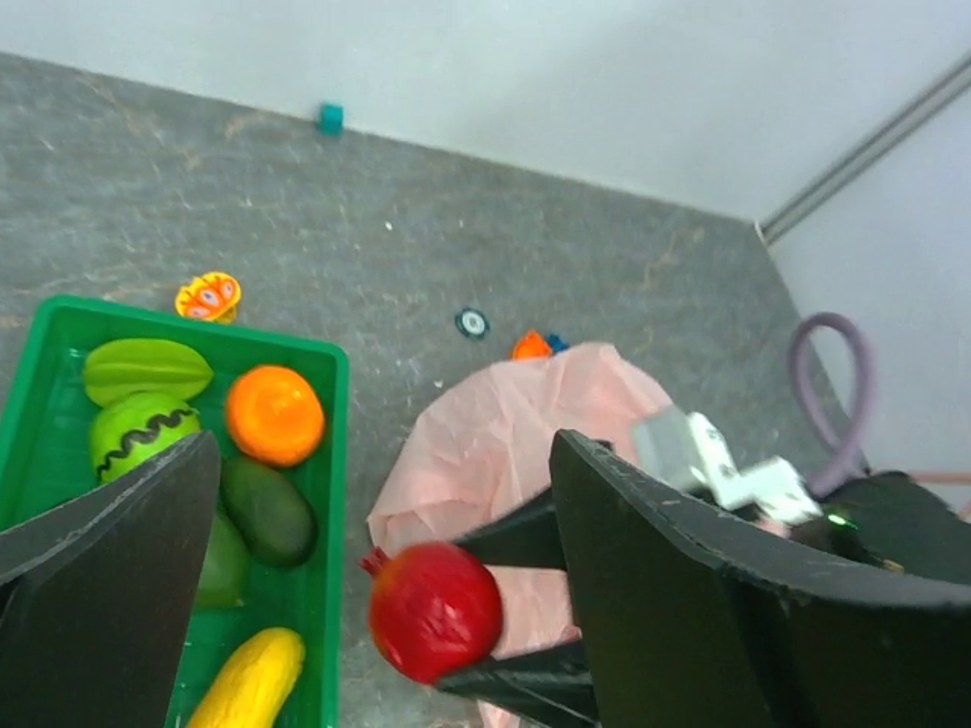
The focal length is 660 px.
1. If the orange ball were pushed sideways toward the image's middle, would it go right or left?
right
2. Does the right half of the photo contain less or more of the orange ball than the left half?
less
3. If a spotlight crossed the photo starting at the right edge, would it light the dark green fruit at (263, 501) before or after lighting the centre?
after
